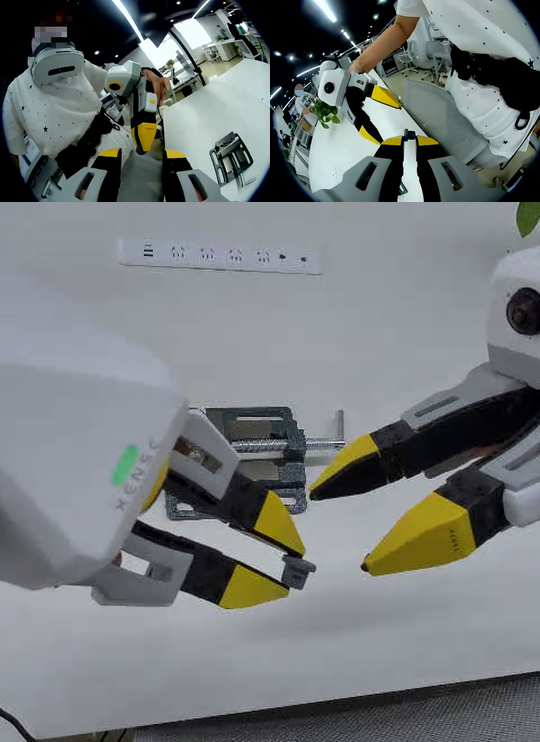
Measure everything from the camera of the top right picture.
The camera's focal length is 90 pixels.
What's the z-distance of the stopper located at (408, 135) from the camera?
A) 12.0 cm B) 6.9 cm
A
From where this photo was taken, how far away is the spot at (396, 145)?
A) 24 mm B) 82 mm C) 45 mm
B
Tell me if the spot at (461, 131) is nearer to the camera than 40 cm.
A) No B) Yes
B
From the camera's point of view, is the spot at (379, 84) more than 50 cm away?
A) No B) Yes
B
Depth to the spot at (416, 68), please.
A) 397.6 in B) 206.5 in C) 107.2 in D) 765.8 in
C
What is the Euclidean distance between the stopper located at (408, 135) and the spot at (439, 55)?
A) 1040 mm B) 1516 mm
B
